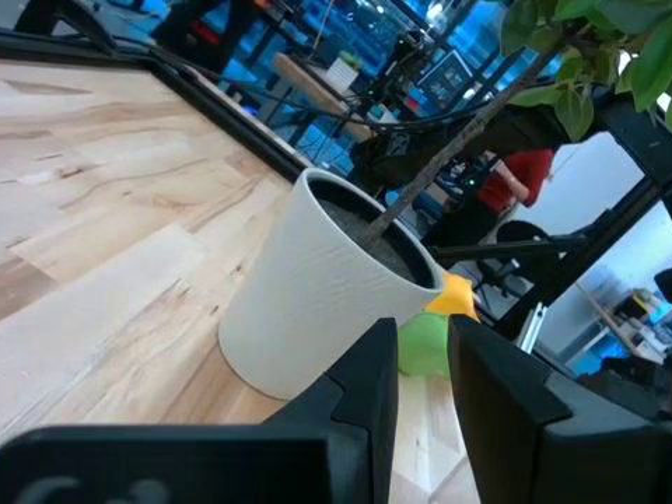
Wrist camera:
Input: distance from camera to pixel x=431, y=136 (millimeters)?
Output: 638 millimeters.
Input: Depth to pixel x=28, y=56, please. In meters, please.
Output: 0.498 meters.
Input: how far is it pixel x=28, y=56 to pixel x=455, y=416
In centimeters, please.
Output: 58.9 centimeters.
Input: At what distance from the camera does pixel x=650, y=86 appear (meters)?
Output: 0.193 meters.
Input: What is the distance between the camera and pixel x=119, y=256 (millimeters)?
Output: 355 millimeters.
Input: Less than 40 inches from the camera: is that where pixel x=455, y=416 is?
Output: Yep.
